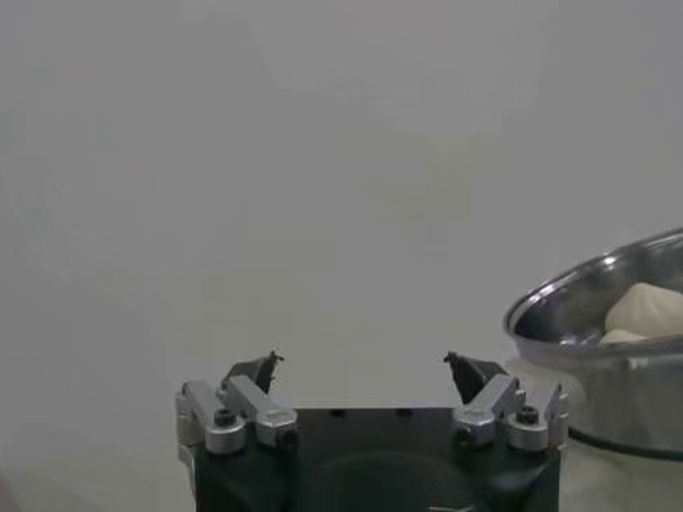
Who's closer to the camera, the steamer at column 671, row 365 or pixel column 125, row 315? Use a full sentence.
Weighing the steamer at column 671, row 365 against pixel column 125, row 315 for camera distance, the nearer is the steamer at column 671, row 365.
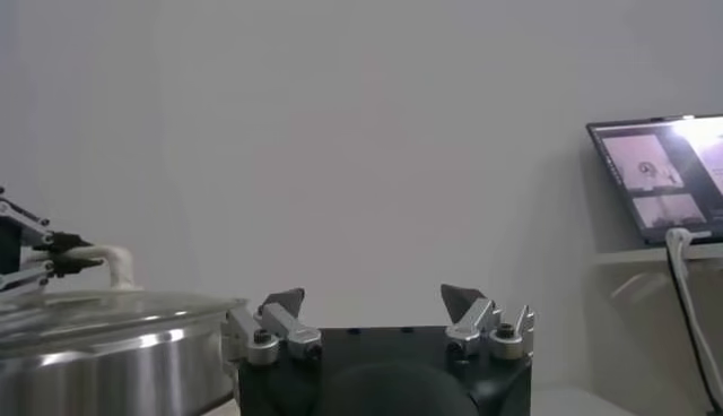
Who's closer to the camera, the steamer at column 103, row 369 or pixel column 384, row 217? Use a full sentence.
Weighing the steamer at column 103, row 369 against pixel column 384, row 217 for camera distance, the nearer is the steamer at column 103, row 369.
